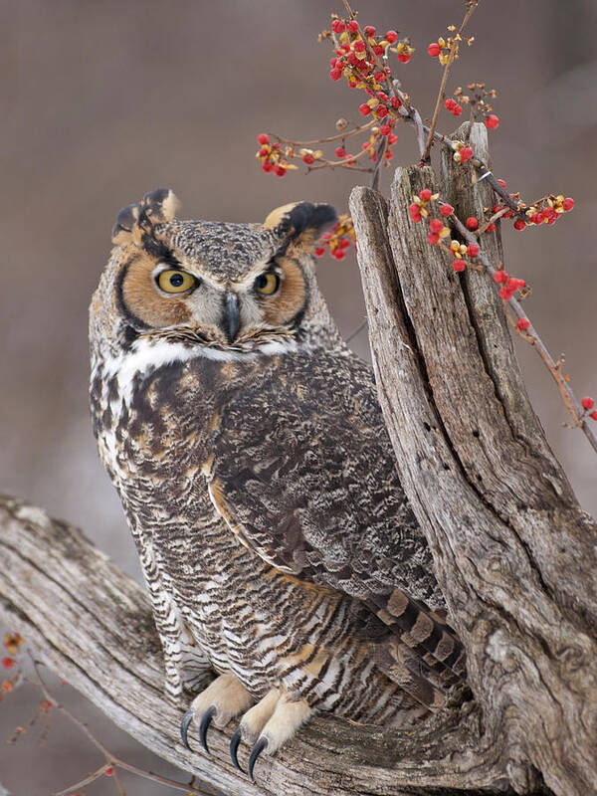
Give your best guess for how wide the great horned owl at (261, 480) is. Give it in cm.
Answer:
Probably around 18.6 cm.
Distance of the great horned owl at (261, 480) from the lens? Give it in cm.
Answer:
Close to 81.1 cm.
